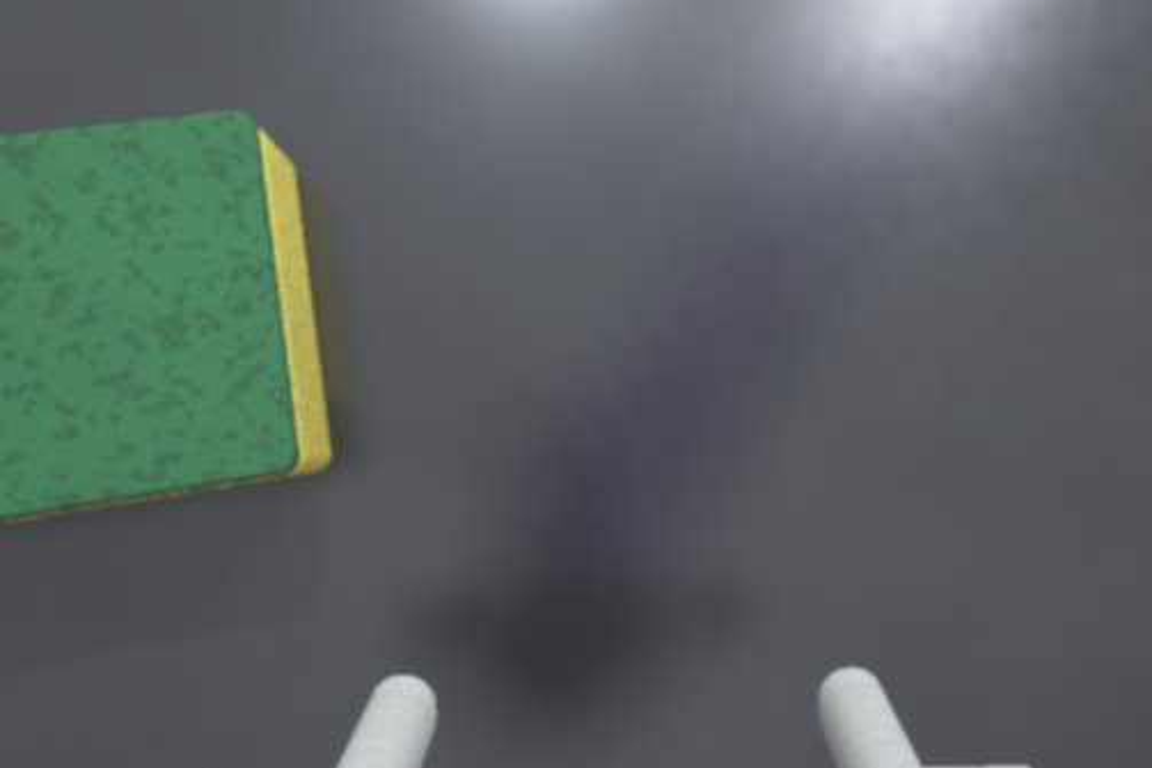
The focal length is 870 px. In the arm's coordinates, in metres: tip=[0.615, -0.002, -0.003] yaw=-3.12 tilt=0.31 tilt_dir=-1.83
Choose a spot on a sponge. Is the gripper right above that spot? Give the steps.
Sponge: pixel (152, 315)
Spot straight below the gripper: (607, 641)
Gap right in the picture ≈ -0.085 m
Gap up in the picture ≈ 0.067 m
Picture right, in the arm's axes = (cos(yaw), sin(yaw)) = (cos(-3.12), sin(-3.12)) = (-1.000, -0.022)
Picture up, in the arm's axes = (-sin(yaw), cos(yaw)) = (0.022, -1.000)
Move = gap right · picture right + gap up · picture up = -0.085 · (-1.000, -0.022) + 0.067 · (0.022, -1.000) = (0.086, -0.065) m
New position = tip + move = (0.615, -0.002) + (0.086, -0.065) = (0.701, -0.067) m
Length of the move = √(0.086² + (-0.065)²) = 0.108 m
Lined up (within 0.02 m)? 0.108 ≥ 0.02, so no
